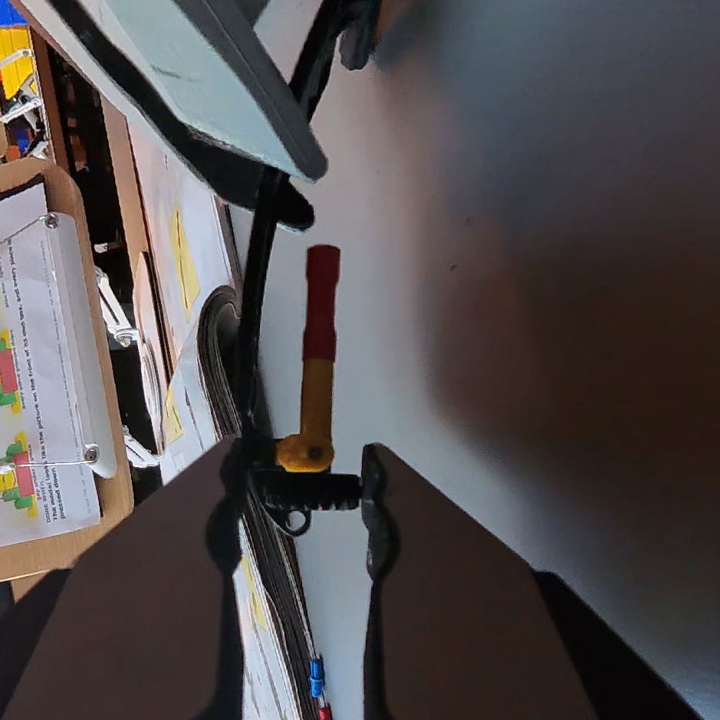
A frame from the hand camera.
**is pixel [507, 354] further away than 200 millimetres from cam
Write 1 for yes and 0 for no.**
0

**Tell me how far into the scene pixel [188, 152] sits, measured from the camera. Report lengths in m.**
Its depth is about 0.149 metres.

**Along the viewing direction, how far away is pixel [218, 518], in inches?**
I'd estimate 3.9 inches.

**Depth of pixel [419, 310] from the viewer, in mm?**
It's about 155 millimetres away.

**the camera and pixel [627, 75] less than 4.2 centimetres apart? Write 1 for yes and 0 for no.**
0

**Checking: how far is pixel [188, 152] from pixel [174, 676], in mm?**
Roughly 117 millimetres in a straight line.

